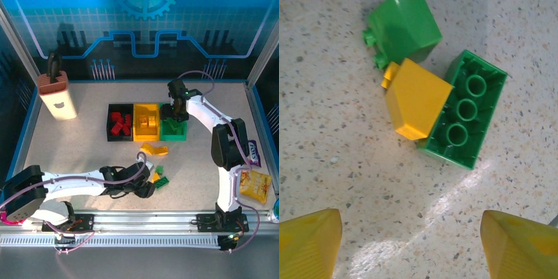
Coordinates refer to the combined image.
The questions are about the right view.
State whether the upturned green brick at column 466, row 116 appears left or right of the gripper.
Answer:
right
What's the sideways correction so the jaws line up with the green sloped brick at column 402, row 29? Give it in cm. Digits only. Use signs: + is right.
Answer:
-0.5
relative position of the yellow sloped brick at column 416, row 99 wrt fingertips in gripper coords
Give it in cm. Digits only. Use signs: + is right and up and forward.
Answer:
(+0.2, +3.8, +4.5)
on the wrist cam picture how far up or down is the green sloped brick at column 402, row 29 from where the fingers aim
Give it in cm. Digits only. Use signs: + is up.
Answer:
+7.0
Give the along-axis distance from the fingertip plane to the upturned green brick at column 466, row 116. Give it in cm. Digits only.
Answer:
6.2
